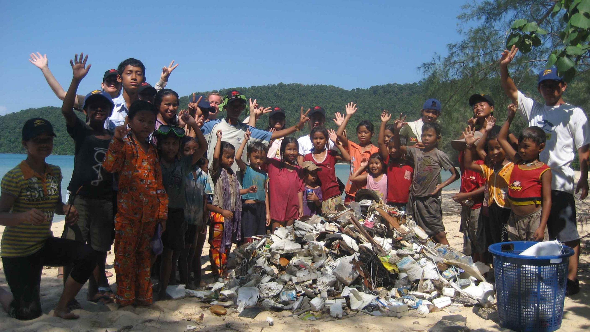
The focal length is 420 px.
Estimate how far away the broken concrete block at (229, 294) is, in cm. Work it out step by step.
Opposite edges: (220, 293), (237, 295)
True span: about 17.5 cm
Apparent span = sqrt((237 - 220)^2 + (295 - 293)^2) = 17 px
Depth = focal length * true span / apparent span = 420 * 17.5 / 17 = 432.4 cm
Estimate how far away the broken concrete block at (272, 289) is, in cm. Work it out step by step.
Opposite edges: (258, 290), (283, 287)
True span: about 24.2 cm
Apparent span = sqrt((283 - 258)^2 + (290 - 287)^2) = 25 px
Depth = focal length * true span / apparent span = 420 * 24.2 / 25 = 406.6 cm
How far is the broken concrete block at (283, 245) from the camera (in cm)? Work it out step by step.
Opposite edges: (270, 247), (301, 245)
True span: about 34.5 cm
Apparent span = sqrt((301 - 270)^2 + (247 - 245)^2) = 31 px
Depth = focal length * true span / apparent span = 420 * 34.5 / 31 = 467.4 cm
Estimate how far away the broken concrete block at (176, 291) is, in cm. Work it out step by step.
Opposite edges: (166, 291), (185, 291)
True span: about 19.7 cm
Apparent span = 185 - 166 = 19 px
Depth = focal length * true span / apparent span = 420 * 19.7 / 19 = 435.5 cm
